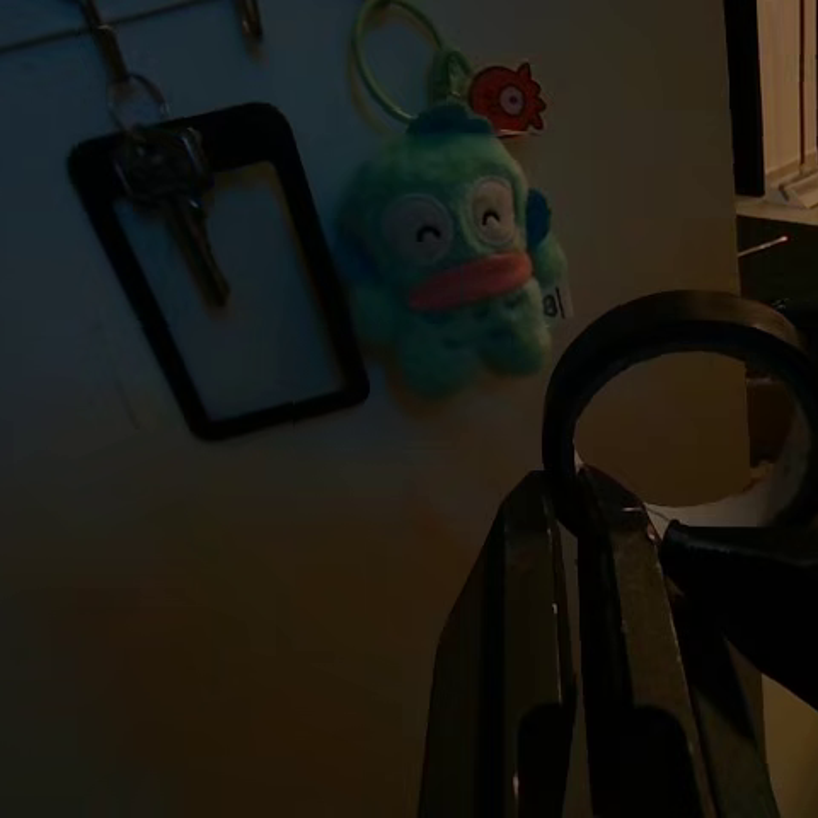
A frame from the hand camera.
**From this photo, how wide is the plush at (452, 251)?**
7.8 centimetres

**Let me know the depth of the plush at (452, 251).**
23.3 centimetres

